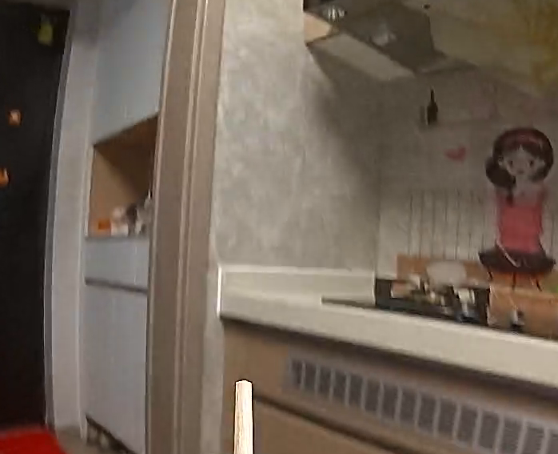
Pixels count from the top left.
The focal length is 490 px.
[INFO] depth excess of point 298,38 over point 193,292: 24cm
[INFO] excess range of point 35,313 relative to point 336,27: 98cm
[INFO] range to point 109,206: 229cm
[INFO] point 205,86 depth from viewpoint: 109cm
